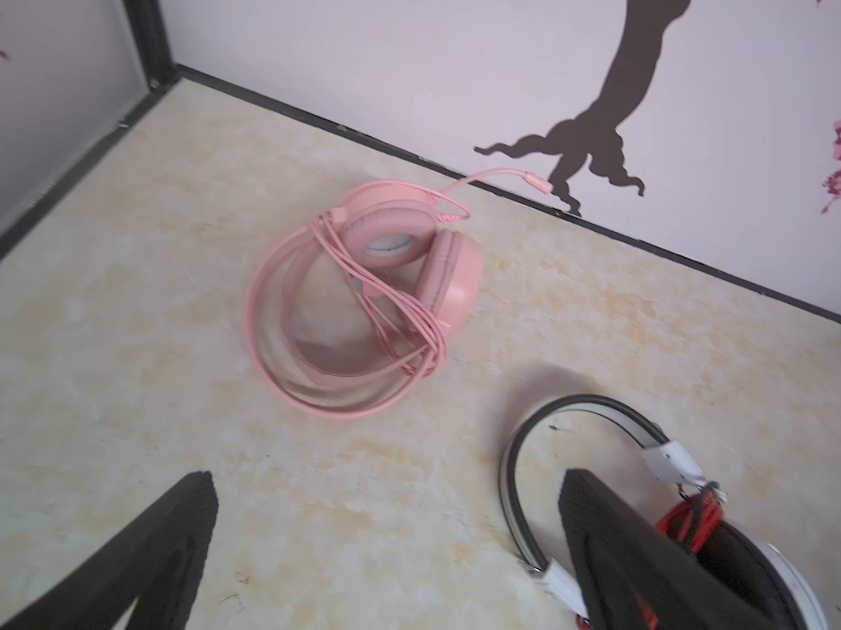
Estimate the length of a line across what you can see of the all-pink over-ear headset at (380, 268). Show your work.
Physical size ≈ 16.0 cm
Opposite edges: (308, 224), (464, 321)
Apparent size = √((464 − 308)² + (321 − 224)²) = 184 px
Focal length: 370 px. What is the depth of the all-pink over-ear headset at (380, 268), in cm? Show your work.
Distance from the camera = focal length × physical size ÷ apparent size = 370 × 16.0 ÷ 184 = 32.2 cm
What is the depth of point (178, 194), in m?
0.40
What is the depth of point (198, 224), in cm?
39.0
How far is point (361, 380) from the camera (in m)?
0.31
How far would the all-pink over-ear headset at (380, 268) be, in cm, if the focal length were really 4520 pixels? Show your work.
Distance from the camera = focal length × physical size ÷ apparent size = 4520 × 16.0 ÷ 184 = 393.0 cm
